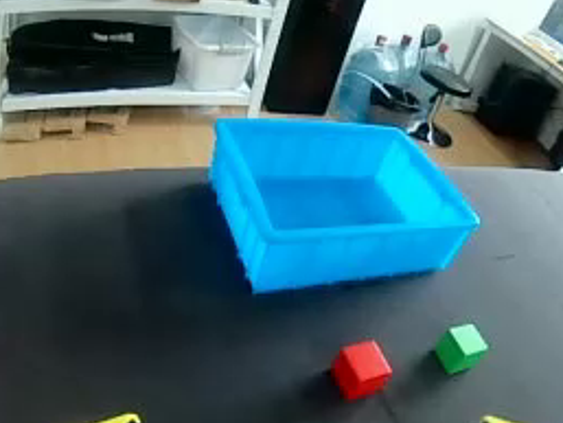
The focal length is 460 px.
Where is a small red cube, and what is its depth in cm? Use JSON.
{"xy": [362, 371], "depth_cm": 31.6}
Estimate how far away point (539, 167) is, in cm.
264.1
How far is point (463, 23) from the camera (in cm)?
232.1
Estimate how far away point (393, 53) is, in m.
2.142
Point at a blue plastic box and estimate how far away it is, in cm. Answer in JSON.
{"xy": [323, 200], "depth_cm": 49.1}
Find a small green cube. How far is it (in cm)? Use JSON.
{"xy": [458, 349], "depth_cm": 36.4}
